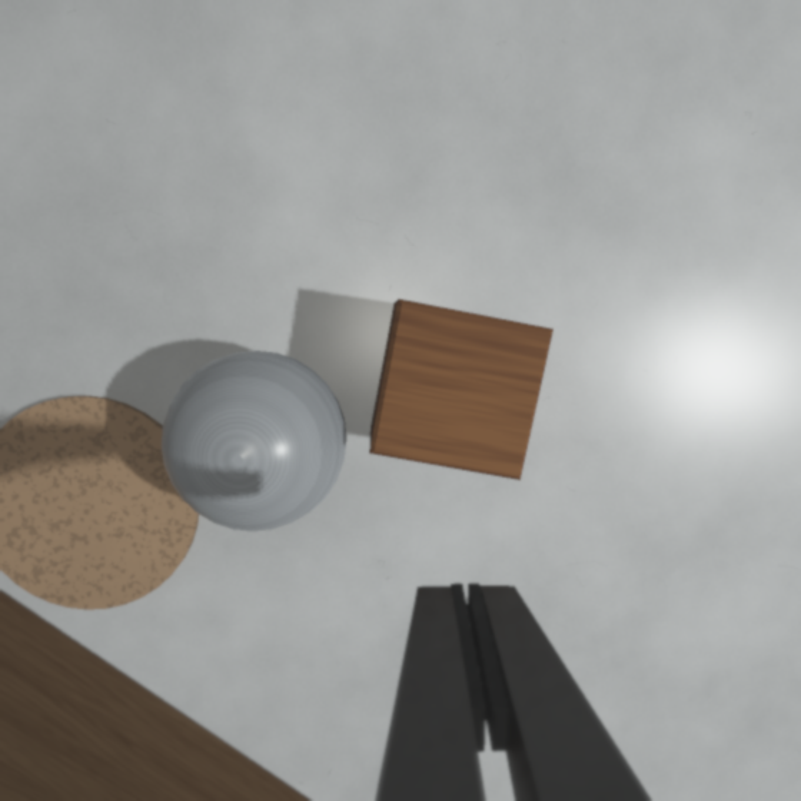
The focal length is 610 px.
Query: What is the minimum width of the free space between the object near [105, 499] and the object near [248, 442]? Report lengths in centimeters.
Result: 1.4
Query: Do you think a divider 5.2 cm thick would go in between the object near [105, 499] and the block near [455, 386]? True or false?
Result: True.
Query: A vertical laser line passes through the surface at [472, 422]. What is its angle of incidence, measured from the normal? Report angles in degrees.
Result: 0
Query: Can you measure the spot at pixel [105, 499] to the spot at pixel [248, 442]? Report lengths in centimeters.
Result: 9.7
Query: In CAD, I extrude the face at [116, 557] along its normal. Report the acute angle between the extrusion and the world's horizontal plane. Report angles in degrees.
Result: 90
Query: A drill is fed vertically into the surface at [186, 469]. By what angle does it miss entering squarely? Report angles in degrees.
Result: 35
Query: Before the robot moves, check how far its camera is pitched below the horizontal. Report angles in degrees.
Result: 82
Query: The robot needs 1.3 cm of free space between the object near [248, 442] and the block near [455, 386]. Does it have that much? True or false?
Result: False.
